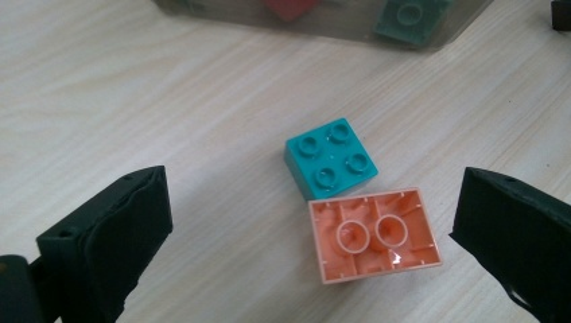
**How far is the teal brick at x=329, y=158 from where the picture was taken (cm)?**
Maybe 13.1 centimetres.

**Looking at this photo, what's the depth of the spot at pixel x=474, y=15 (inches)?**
I'd estimate 6.1 inches.

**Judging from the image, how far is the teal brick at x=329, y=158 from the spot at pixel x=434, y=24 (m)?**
About 0.101 metres apart.

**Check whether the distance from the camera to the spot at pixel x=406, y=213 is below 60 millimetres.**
no

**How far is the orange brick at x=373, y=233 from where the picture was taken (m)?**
About 0.118 metres from the camera.

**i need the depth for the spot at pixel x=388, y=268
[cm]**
Depth: 11.5 centimetres.

